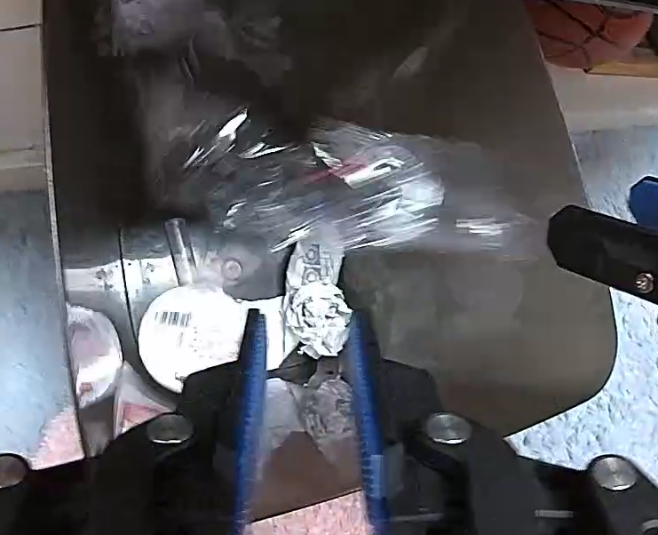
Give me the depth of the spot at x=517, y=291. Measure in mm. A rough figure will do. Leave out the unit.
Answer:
186
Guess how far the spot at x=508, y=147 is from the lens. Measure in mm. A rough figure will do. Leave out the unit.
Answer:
193
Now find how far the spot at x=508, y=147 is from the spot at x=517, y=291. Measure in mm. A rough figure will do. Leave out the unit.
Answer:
54
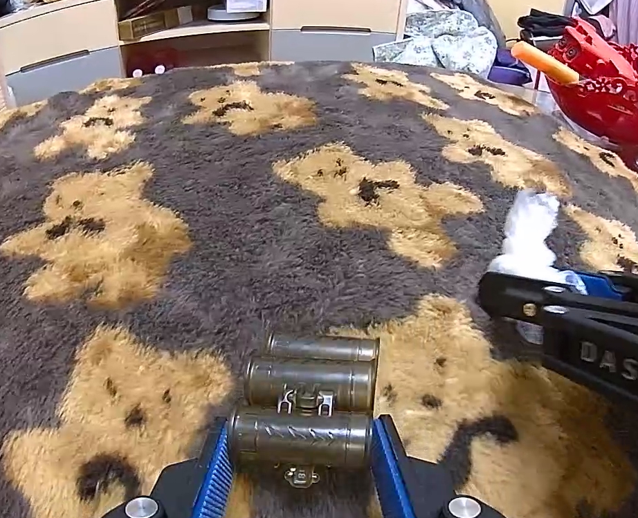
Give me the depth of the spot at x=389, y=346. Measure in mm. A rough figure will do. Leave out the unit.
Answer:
165
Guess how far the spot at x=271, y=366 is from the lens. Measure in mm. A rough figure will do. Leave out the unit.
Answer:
117
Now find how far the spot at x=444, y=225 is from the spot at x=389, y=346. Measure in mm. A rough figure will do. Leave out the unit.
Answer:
96
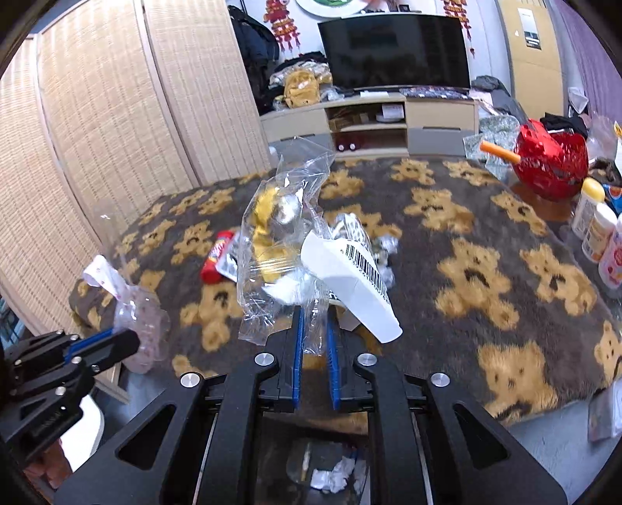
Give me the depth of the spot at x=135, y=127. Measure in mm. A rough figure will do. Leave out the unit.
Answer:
593
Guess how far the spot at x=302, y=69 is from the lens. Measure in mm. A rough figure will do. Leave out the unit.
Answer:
1298
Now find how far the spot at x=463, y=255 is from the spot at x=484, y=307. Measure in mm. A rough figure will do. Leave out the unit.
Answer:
77
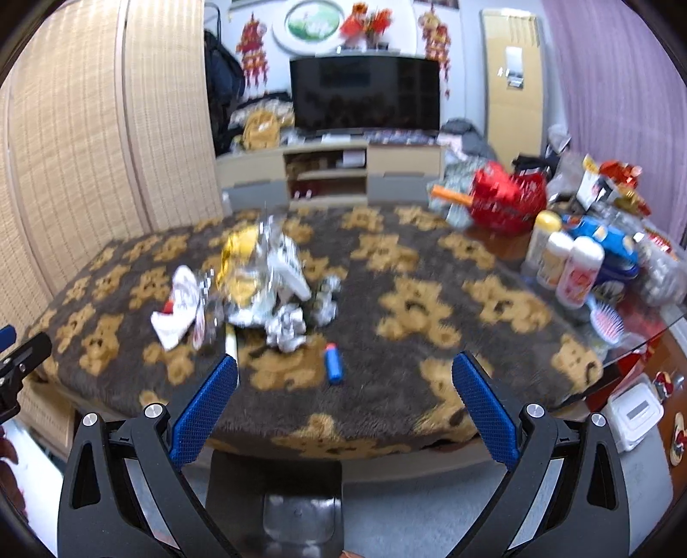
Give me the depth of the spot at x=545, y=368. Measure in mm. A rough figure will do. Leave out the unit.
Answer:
221
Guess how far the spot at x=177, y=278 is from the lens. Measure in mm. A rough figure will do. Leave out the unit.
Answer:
319
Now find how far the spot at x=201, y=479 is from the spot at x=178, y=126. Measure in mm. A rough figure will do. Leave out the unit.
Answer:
1202
